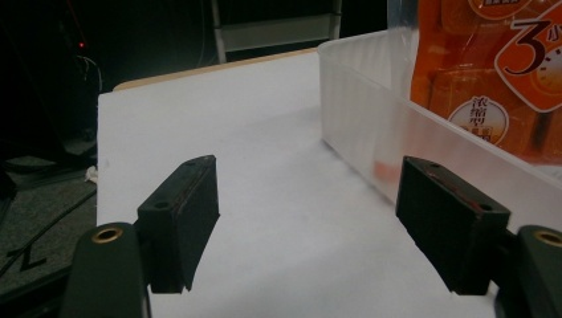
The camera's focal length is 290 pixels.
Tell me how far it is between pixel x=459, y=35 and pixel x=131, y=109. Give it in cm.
34.7 centimeters

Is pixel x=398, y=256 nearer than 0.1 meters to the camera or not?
Nope

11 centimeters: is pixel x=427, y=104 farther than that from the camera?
Yep

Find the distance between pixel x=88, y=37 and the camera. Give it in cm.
153.3 centimeters

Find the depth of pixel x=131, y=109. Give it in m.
0.356 meters

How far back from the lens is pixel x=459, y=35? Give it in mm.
187 millimeters

